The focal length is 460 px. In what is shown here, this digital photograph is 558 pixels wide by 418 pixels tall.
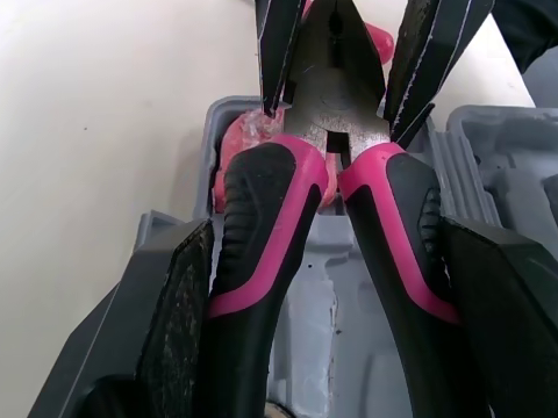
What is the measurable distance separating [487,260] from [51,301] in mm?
176

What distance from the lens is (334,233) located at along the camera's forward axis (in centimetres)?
20.0

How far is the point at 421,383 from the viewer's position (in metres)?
0.078

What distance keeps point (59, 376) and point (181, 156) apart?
184mm

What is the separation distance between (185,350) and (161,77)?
0.739 feet

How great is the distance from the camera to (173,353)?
0.068 metres

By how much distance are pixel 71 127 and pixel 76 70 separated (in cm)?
4.7

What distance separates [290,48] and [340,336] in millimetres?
115

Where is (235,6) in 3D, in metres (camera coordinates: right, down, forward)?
(-0.030, -0.139, 0.309)

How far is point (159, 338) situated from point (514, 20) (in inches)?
32.42

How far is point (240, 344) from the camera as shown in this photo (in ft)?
0.253

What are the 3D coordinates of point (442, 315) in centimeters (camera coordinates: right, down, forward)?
(2.7, 1.8, 7.7)

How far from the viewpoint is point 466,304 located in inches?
3.10

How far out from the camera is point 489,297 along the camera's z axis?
7.6 cm

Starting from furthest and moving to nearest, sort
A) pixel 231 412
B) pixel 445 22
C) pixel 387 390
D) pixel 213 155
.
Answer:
pixel 213 155
pixel 387 390
pixel 445 22
pixel 231 412

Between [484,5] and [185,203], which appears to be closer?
[484,5]

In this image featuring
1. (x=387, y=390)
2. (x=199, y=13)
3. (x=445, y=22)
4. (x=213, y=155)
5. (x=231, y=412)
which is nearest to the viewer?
(x=231, y=412)

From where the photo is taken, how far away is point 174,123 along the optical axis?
247 millimetres

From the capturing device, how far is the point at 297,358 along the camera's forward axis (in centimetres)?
17.3

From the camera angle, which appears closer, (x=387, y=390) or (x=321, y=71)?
(x=321, y=71)

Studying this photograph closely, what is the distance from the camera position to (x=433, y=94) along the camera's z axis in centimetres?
10.8

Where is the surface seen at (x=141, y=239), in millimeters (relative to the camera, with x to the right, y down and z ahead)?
(-53, 12, 179)

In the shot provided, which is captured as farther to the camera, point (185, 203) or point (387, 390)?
point (185, 203)
